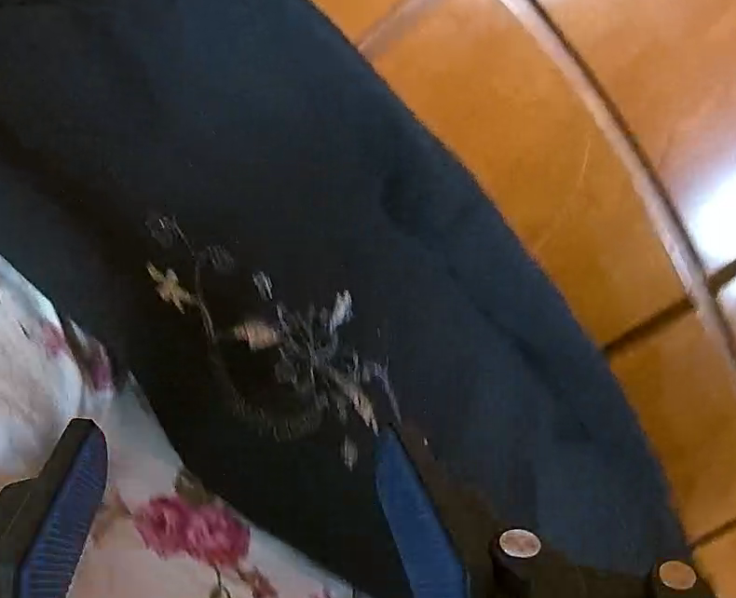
**Question:** How far are pixel (74, 259) and pixel (601, 314) from each other, in centimetres? Round it. Don't use digits.
**Answer:** fifty-four centimetres

**Question:** Please determine whether pixel (217, 537) is closer to the camera than pixel (601, 314). Reply YES or NO.
**Answer:** YES

**Question:** Depth reading at pixel (72, 435), in centimetres? Round it. Don't use digits.
**Answer:** ten centimetres

**Question:** Which has the lower depth value, pixel (543, 227) or pixel (555, 432)?
**Answer:** pixel (555, 432)

**Question:** Given pixel (566, 30) and pixel (74, 259), return the one farther from the camera.
**Answer:** pixel (566, 30)

**Question:** Estimate the real-world distance between pixel (555, 432) and pixel (543, 227). Answer in centimetres. Round it. Don't use digits.
**Answer:** twenty-six centimetres

